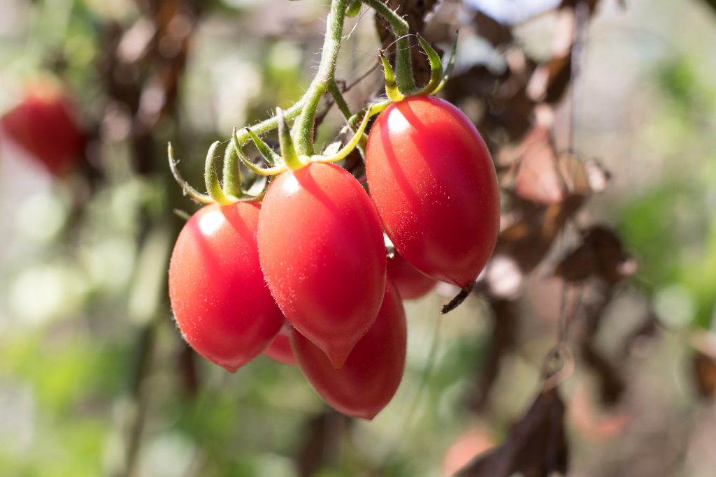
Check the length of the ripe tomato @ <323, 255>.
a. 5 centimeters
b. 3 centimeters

a.

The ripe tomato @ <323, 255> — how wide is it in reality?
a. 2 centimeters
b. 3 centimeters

b.

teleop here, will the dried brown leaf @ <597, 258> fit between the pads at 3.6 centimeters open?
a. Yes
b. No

a.

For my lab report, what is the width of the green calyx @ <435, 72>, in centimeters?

2 centimeters.

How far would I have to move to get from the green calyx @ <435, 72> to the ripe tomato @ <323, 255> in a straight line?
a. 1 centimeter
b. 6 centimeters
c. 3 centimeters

b.

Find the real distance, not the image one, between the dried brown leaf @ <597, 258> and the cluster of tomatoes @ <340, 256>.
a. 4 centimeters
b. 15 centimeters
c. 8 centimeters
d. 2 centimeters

b.

